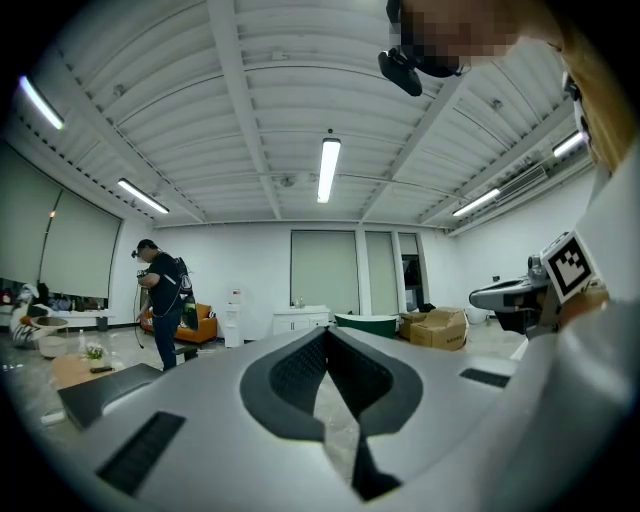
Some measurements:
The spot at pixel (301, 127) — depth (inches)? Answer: 55.0 inches
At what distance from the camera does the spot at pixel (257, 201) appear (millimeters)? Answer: 2787 millimeters
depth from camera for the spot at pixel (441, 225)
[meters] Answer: 3.639 meters
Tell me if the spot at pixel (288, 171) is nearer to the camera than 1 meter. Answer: no
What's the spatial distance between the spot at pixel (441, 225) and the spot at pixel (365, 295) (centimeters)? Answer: 301.0 centimeters
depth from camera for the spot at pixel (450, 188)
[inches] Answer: 92.2 inches
